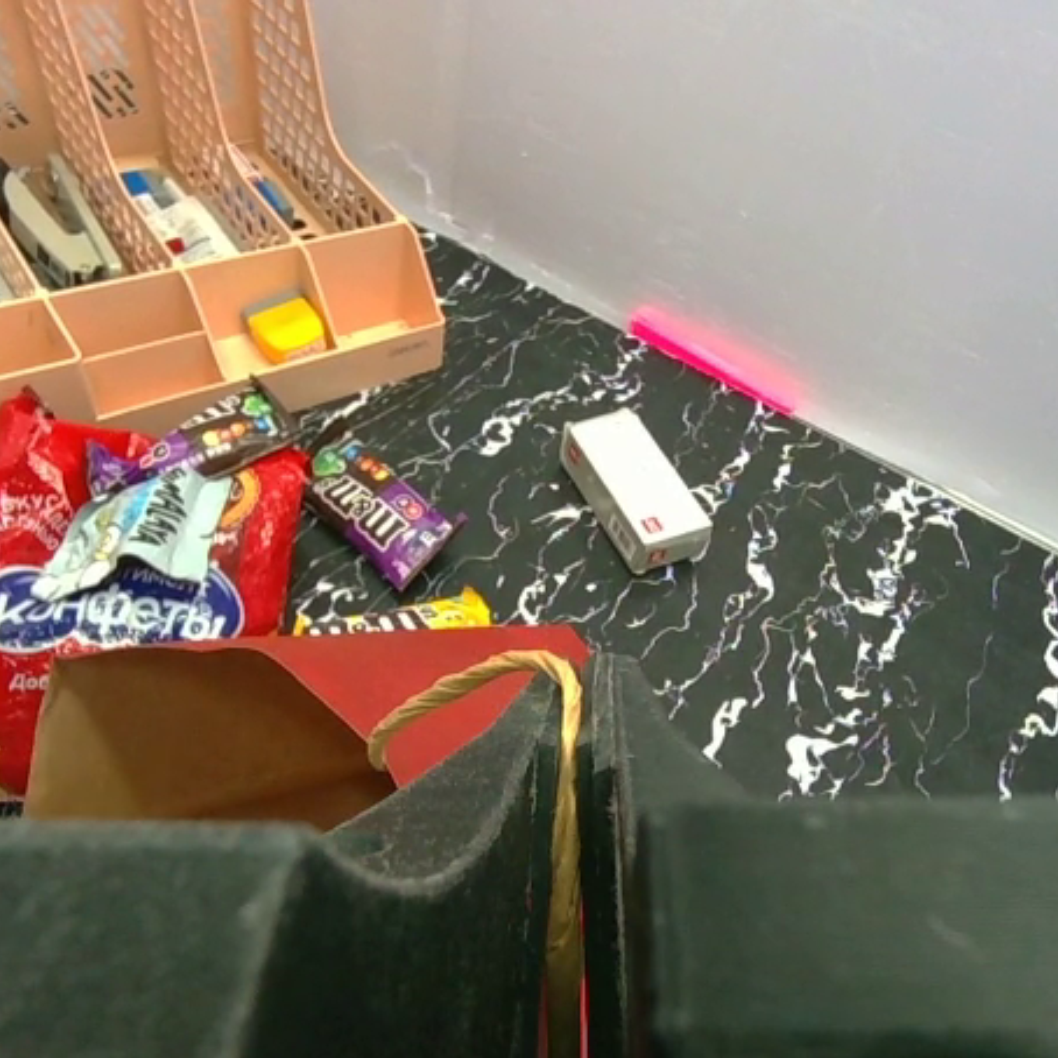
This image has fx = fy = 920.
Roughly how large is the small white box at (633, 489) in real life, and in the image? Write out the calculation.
Actual span: about 12.0 cm
Edges: (587, 420), (679, 558)
Span in the image = sqrt((679 - 587)^2 + (558 - 420)^2) = 166 px
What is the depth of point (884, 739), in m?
0.573
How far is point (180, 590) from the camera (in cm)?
45.2
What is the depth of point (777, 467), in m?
0.711
